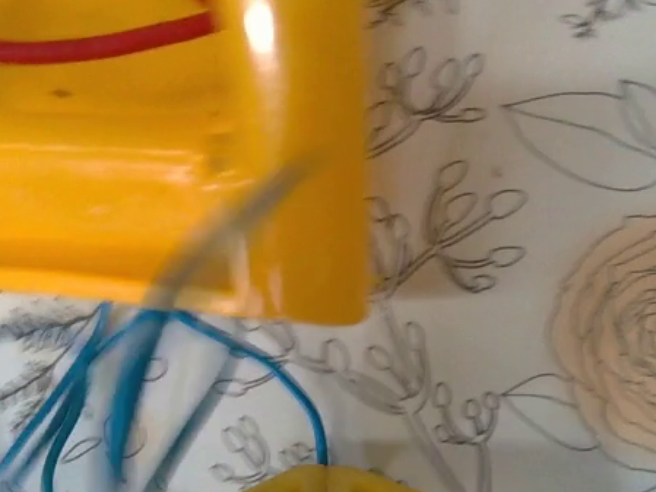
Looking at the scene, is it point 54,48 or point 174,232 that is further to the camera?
point 54,48

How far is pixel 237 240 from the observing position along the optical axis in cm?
6.1

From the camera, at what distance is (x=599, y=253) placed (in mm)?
89

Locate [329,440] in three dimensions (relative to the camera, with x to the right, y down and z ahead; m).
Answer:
(0.000, 0.033, 0.097)

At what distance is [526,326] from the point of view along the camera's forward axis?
0.091 metres

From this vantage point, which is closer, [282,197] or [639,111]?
[282,197]

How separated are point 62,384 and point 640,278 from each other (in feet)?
0.340

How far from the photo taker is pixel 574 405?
3.50 inches

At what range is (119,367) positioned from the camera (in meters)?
0.105

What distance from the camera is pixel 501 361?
0.091 meters

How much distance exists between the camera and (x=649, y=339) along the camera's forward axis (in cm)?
8.7

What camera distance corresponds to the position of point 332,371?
3.81 inches

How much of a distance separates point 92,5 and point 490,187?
77 millimetres

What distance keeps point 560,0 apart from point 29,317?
0.110 m

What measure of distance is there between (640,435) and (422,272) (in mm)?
42

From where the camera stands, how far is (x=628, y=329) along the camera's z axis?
0.088 m

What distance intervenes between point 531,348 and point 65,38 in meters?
0.099

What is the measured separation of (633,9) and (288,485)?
0.089 metres

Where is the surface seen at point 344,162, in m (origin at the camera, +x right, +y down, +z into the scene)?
(0.002, -0.008, 0.058)

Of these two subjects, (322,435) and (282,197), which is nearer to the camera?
(282,197)

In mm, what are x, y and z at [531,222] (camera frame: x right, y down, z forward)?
(32, -4, 91)
